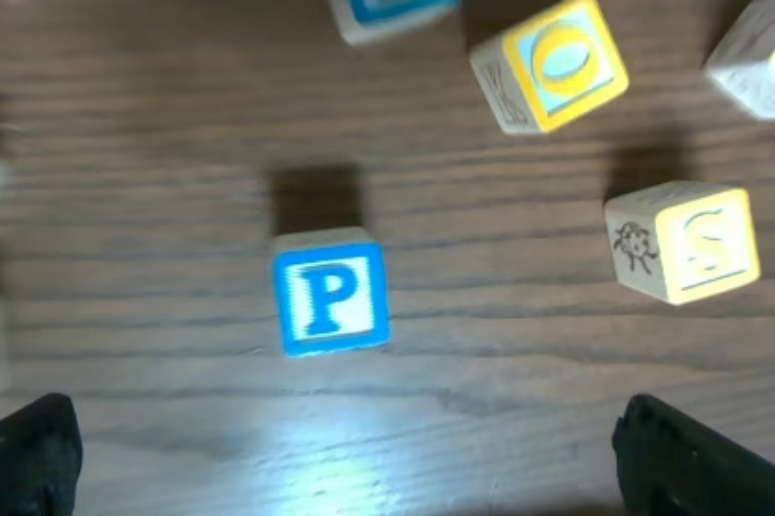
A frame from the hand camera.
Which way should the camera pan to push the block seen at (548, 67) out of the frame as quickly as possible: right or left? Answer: left
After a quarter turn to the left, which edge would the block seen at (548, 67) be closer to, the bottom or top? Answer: top
